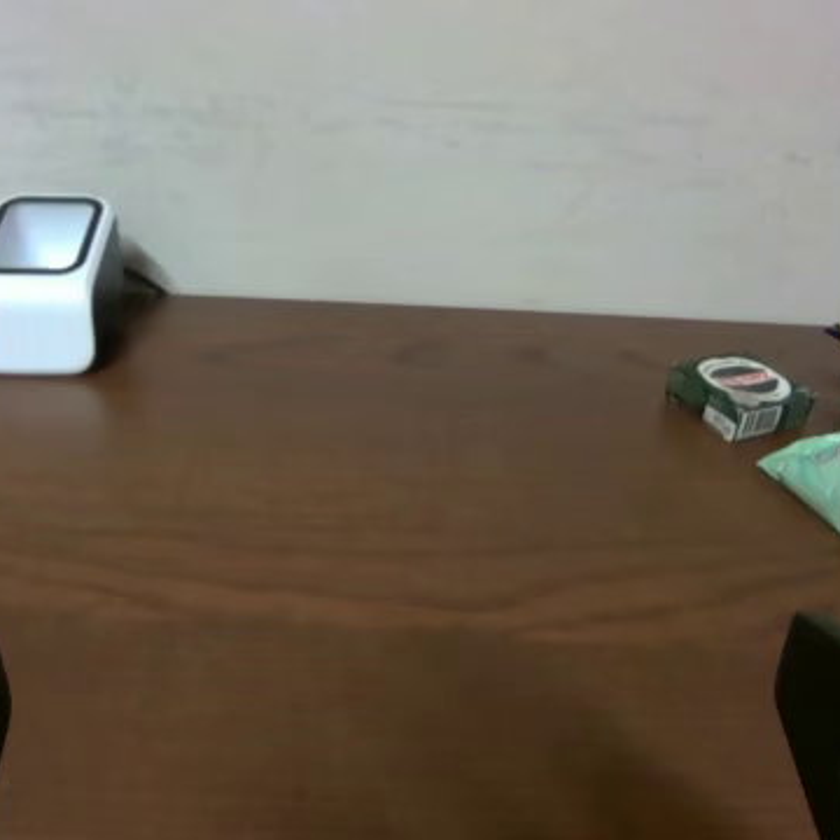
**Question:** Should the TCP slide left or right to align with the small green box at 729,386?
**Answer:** right

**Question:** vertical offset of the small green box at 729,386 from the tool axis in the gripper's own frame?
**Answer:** 10.5cm down

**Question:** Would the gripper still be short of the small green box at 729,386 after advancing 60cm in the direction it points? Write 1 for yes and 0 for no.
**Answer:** 0

